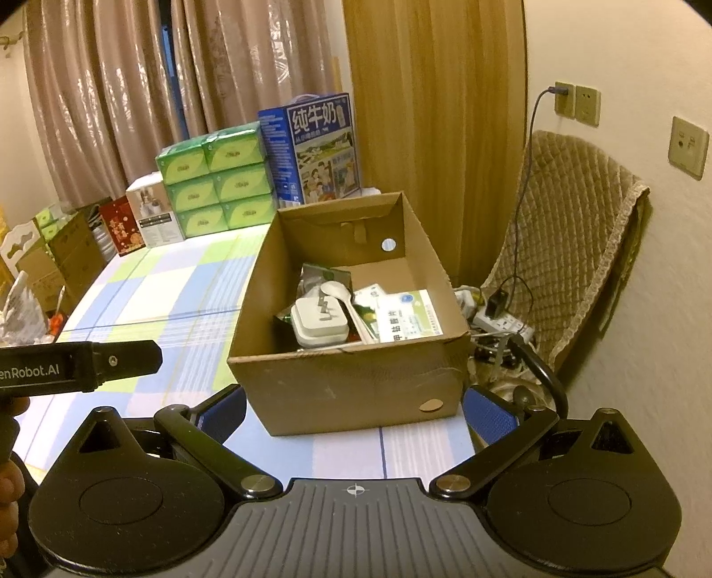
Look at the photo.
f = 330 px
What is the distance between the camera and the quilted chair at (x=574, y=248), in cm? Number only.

62.6

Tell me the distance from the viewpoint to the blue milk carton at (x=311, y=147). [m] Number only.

0.703

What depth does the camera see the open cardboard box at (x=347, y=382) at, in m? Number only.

0.296

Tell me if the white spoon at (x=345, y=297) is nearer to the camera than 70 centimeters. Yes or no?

Yes

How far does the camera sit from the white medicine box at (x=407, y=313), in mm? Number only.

404

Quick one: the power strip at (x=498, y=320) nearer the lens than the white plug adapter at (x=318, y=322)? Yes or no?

No

